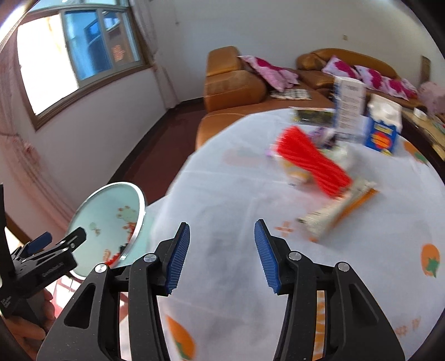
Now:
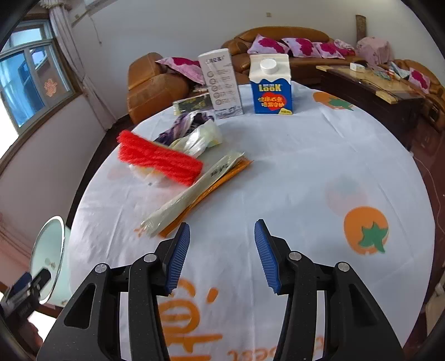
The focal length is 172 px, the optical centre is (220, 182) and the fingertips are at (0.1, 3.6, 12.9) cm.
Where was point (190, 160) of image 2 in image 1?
[345, 176]
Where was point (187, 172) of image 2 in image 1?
[337, 185]
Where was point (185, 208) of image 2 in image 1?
[339, 218]
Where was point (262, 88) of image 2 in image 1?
[376, 126]
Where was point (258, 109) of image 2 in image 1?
[367, 143]
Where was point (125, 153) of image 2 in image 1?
[286, 147]
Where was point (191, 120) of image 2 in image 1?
[331, 136]
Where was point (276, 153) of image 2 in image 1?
[385, 188]
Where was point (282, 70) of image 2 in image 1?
[396, 118]
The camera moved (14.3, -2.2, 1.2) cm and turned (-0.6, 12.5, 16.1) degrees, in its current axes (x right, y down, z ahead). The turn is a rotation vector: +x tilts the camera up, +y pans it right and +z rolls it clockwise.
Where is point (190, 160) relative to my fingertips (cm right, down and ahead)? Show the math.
Match in image 1: (345, 176)
Lens distortion: too large to triangulate
Depth by eye ~ 19.1 cm
Right of the camera = (x - centre x) * depth / focal length = (190 - 220) * 19.1 / 172 = -3.3 cm
Down from the camera = (y - centre y) * depth / focal length = (160 - 182) * 19.1 / 172 = -2.4 cm
Offset = (right, down, depth) - fingertips = (-3.3, -2.4, 19.1) - (0.1, 3.6, 12.9) = (-3.4, -6.0, 6.2) cm
Is that point where the fingertips would close? no
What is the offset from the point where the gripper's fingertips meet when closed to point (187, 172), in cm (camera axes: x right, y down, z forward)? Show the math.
Match in image 1: (337, 185)
Lens distortion: too large to triangulate
Depth by eye ~ 19.7 cm
Right of the camera = (x - centre x) * depth / focal length = (187 - 220) * 19.7 / 172 = -3.8 cm
Down from the camera = (y - centre y) * depth / focal length = (172 - 182) * 19.7 / 172 = -1.1 cm
Offset = (right, down, depth) - fingertips = (-3.8, -1.1, 19.7) - (0.1, 3.6, 12.9) = (-3.9, -4.7, 6.8) cm
Is that point where the fingertips would close? no
